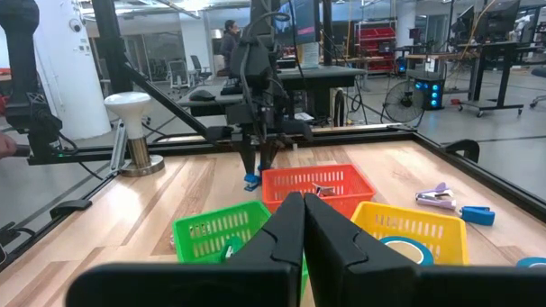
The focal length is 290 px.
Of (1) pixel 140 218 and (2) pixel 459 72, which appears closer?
(1) pixel 140 218

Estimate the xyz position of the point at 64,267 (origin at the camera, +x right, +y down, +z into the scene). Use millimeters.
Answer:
(-266, 146, 371)

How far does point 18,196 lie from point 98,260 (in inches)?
103.23

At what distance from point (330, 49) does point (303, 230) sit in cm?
148.6

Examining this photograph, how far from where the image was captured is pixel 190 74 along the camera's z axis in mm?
4057

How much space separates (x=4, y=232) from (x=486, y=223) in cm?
66.1

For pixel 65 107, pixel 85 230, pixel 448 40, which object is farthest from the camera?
pixel 448 40

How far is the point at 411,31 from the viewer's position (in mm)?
3986

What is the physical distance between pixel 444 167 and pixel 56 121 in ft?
3.048

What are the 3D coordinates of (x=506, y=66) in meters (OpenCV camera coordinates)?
(2.709, -1.013, 3.333)

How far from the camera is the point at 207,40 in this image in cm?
403.8

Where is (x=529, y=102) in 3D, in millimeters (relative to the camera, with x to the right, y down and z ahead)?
(3185, -639, 3570)

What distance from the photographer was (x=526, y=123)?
3.056m

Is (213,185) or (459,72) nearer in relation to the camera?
(213,185)

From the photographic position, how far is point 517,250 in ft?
1.130

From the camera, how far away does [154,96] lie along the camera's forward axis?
71.6 centimetres

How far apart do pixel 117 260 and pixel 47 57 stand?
3.641 m

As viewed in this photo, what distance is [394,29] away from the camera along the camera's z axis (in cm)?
398.7

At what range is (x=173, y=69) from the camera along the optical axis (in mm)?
4066

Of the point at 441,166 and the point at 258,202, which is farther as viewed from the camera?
the point at 441,166

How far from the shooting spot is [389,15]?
405.3 cm

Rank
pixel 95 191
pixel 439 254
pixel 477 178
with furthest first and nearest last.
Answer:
pixel 95 191
pixel 477 178
pixel 439 254

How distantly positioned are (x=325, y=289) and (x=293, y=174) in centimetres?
41.3
